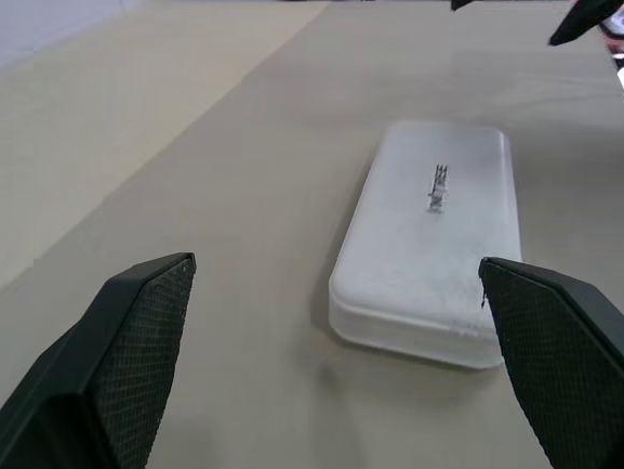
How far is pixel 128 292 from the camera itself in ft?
0.236

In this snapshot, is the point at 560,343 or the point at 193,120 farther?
the point at 193,120

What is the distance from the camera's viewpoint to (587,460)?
6.4 cm

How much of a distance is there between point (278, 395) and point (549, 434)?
13.5 cm

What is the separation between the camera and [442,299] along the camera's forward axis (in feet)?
0.595

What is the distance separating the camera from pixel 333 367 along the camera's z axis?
0.200 meters

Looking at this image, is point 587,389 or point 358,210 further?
point 358,210

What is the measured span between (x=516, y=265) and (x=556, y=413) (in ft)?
0.102

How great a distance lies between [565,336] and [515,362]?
1.8 cm

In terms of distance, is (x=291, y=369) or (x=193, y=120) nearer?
(x=291, y=369)

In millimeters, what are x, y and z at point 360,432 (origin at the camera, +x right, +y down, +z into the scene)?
(20, 83, 177)

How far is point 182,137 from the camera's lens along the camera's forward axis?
407 millimetres

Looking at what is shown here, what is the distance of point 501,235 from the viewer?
0.213 m

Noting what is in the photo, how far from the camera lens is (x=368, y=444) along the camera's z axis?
6.82 inches

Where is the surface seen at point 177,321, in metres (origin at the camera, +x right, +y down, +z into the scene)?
(-0.029, 0.019, 0.091)

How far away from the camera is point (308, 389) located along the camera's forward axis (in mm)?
193

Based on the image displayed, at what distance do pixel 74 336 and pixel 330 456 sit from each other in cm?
13.8
